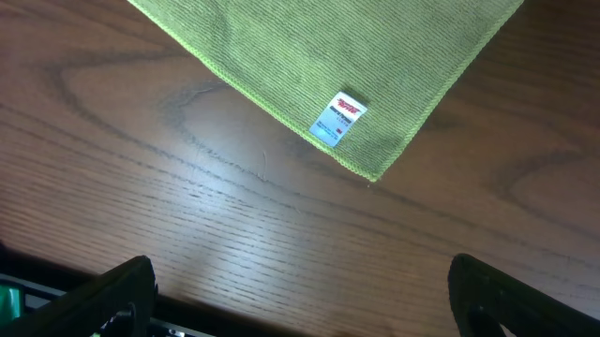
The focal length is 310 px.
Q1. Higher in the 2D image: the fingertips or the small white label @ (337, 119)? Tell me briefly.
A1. In the 2D image, the small white label @ (337, 119) appears higher than the fingertips.

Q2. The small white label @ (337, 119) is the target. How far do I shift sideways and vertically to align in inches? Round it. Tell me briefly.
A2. Correction is 1 inch right and 1 inch up.

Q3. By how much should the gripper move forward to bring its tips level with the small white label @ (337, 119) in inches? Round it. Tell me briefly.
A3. About 5 inches.

